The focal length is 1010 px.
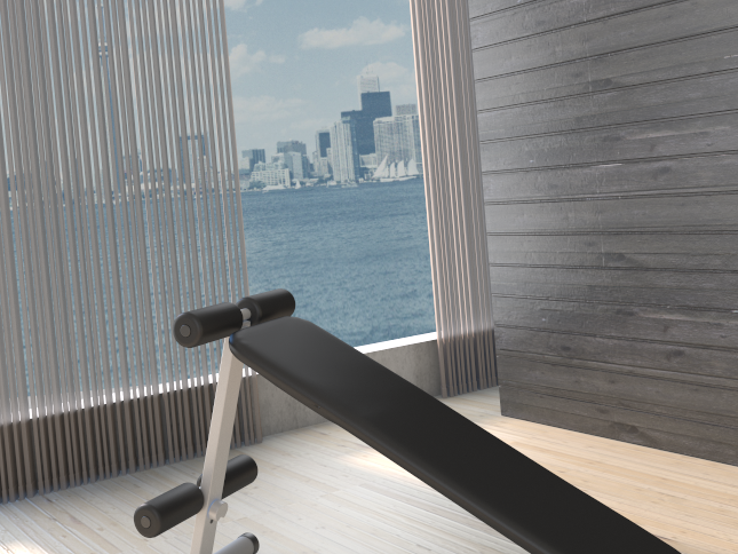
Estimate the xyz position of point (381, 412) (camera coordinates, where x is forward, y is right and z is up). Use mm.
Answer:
(2283, 29, -301)

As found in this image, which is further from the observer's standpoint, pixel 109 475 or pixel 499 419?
pixel 499 419

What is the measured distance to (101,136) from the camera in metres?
3.75

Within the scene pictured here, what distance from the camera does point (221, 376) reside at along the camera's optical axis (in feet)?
8.27

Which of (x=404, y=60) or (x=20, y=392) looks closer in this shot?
(x=20, y=392)

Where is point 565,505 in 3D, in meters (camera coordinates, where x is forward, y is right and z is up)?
(2.25, 0.43, -0.50)

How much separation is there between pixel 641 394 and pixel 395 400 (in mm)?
1514

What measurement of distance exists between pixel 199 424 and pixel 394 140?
2958 centimetres

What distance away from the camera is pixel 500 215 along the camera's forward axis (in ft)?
13.4

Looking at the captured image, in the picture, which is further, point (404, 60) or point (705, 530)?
point (404, 60)

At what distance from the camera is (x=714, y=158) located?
3194 millimetres

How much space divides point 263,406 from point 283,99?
29.4 m

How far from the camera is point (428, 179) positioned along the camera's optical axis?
4.58 meters

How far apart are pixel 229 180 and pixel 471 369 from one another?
1499mm

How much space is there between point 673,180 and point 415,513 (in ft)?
4.50

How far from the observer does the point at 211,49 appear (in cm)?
398

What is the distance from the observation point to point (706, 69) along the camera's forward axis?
3175 millimetres

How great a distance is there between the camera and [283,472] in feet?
12.1

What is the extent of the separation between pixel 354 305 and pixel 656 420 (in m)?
30.1

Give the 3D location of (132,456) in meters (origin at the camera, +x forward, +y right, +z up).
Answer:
(3.86, -0.88, -0.67)

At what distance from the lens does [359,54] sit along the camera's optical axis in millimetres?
32889

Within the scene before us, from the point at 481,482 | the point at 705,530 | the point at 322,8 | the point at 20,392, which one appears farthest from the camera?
the point at 322,8

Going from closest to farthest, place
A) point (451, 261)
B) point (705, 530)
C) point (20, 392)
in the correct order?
1. point (705, 530)
2. point (20, 392)
3. point (451, 261)
